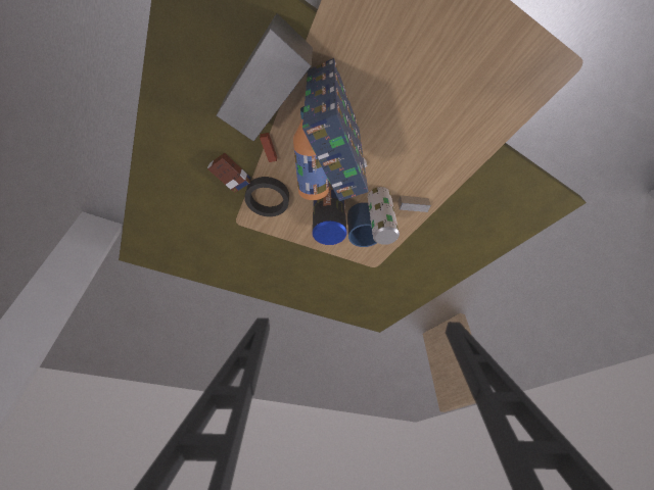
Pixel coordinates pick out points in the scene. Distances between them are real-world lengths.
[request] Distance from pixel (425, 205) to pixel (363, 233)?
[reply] ~6.3 inches.
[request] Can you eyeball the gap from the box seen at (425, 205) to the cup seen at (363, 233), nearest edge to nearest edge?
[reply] ~2.0 inches.
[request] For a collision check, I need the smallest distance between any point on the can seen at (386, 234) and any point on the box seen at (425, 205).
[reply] ~0.9 inches.
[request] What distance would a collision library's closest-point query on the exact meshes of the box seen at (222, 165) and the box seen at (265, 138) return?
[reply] ~2.6 inches.
